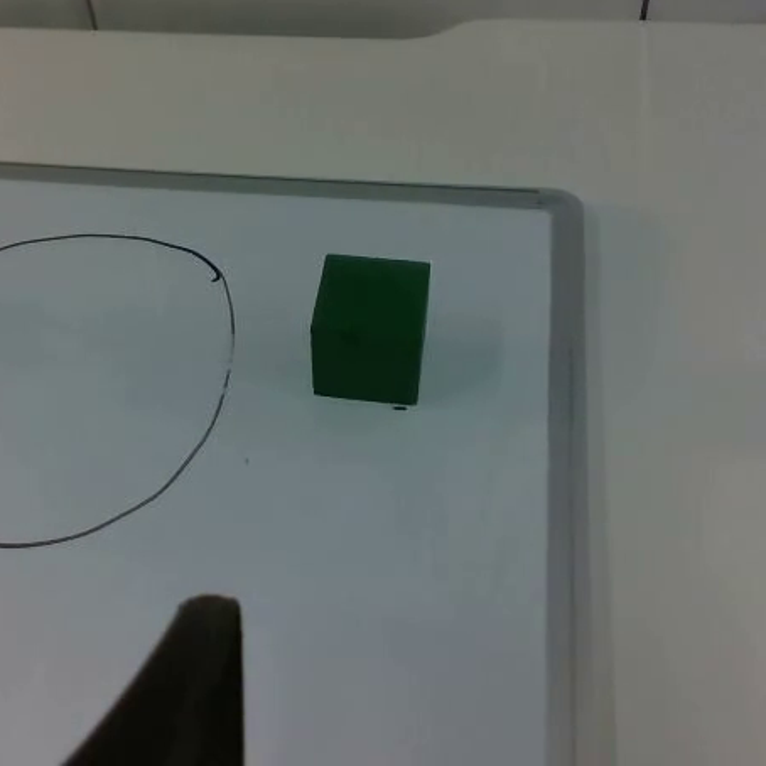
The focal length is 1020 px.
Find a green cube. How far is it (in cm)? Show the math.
Location: (370, 331)
Opposite edges: (361, 400), (374, 259)
Apparent size = √((374 − 361)² + (400 − 259)²) = 142 px
Actual size ≈ 6.6 cm
Depth = focal length × actual size / apparent size = 1020 × 6.6 / 142 = 47.4 cm
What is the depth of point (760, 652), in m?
0.395
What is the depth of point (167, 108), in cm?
67.3
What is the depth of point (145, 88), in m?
0.693
